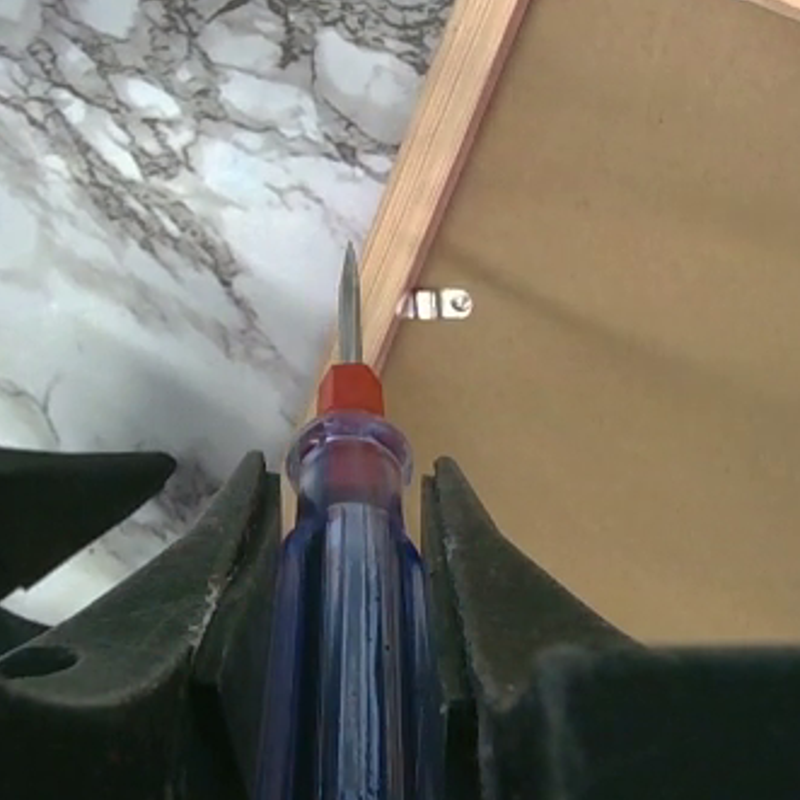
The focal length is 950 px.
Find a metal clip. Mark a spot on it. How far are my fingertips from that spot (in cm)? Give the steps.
Where the fingertips would meet: at (371, 476), depth ≈ 14.9 cm
Metal clip: at (436, 303), depth ≈ 26.7 cm
Ahead = object depth - fingertip depth = 26.7 - 14.9 = 11.8 cm
Right of the fingertips ≈ 1.4 cm
Down from the fingertips ≈ -3.3 cm
Distance = √(ahead² + right² + down²) = √(11.8² + 1.4² + (-3.3)²) = 12.3 cm
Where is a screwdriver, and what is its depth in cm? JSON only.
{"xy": [344, 682], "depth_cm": 10.1}
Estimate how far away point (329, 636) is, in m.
0.106
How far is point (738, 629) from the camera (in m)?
0.264
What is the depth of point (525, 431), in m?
0.269
